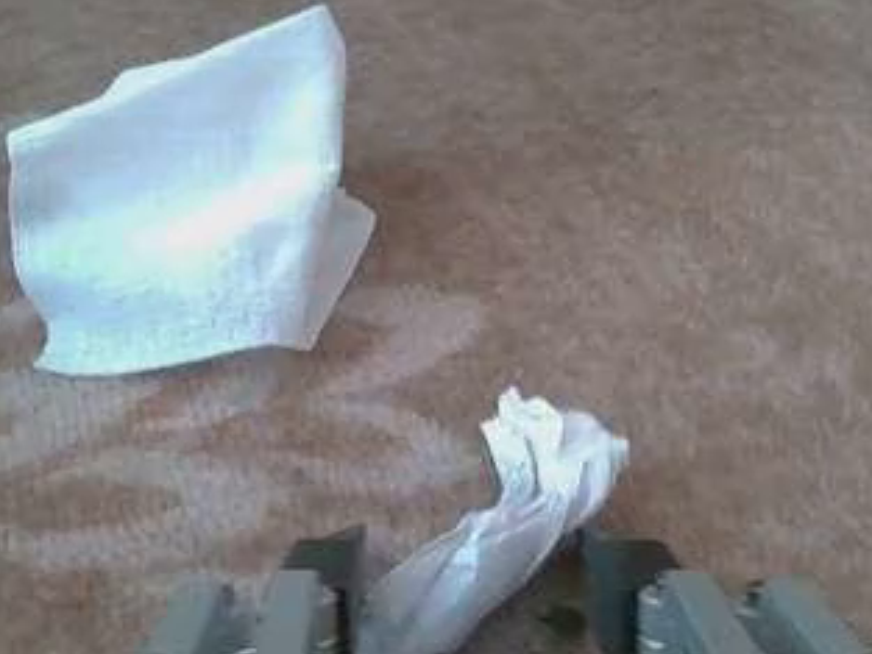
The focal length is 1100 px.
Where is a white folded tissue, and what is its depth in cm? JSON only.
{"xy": [190, 229], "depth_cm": 28.5}
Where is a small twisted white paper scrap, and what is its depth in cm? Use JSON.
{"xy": [519, 477], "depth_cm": 22.6}
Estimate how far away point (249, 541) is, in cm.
23.1
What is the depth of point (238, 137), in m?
0.295
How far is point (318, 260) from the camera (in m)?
0.300
